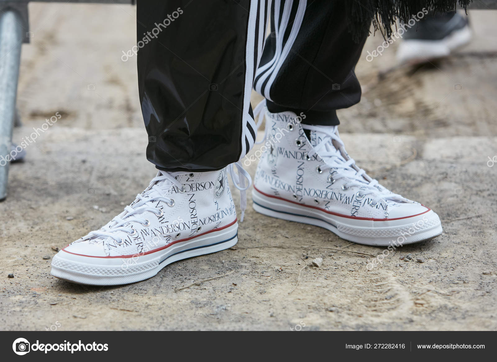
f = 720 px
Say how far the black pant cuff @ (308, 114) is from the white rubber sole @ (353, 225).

16 cm

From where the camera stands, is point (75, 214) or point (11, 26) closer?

point (75, 214)

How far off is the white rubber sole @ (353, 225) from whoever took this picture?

94 cm

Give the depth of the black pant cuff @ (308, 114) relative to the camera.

96 cm

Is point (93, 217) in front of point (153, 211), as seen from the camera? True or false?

false

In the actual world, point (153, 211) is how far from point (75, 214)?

22 cm

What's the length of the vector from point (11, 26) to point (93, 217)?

40 cm

